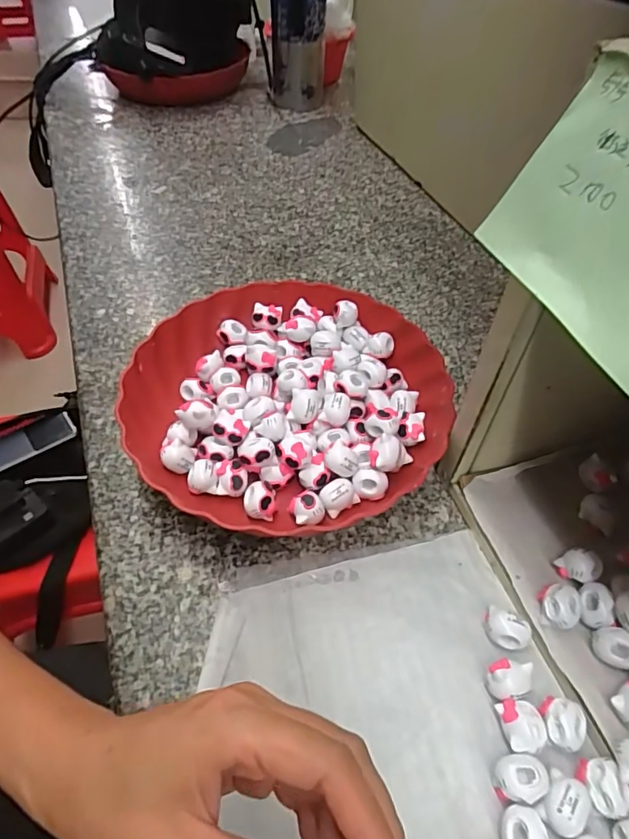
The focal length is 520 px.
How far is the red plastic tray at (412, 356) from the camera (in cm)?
41.0
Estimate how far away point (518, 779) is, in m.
0.259
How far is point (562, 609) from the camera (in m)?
0.301
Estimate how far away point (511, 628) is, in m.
0.305
